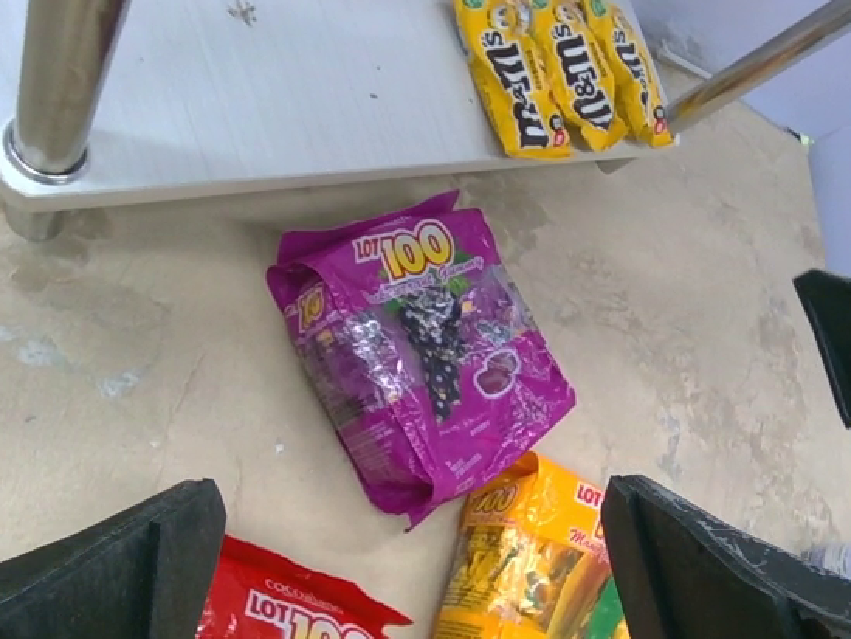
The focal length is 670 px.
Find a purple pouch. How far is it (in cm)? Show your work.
Pixel: (425, 365)
Endpoints: (356, 223), (489, 480)
Size in the image = √((489 − 356)² + (480 − 223)²) = 289 px
Physical size ≈ 16.4 cm
Depth = focal length × physical size ÷ size in the image = 670 × 16.4 ÷ 289 = 38.0 cm
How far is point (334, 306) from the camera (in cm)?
34.2
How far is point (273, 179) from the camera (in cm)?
32.7
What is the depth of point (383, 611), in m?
0.319
